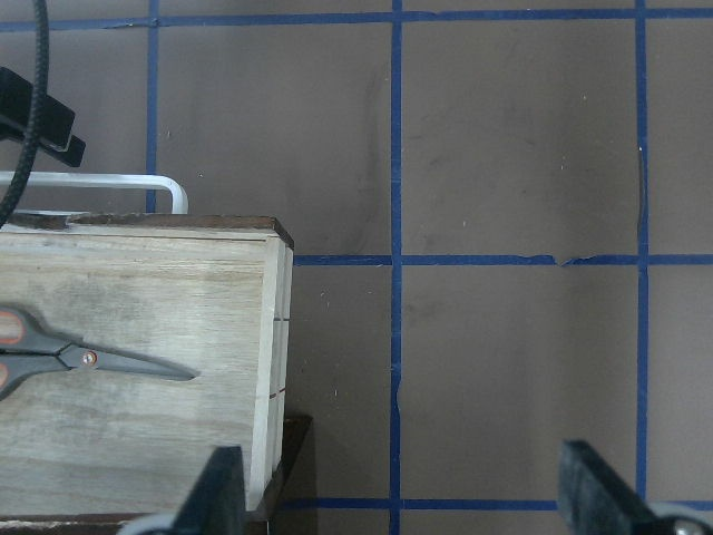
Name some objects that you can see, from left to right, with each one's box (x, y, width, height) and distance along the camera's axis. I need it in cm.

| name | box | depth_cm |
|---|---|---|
| gray scissors | [0, 307, 196, 93] | 38.9 |
| wooden box | [0, 215, 292, 301] | 39.8 |

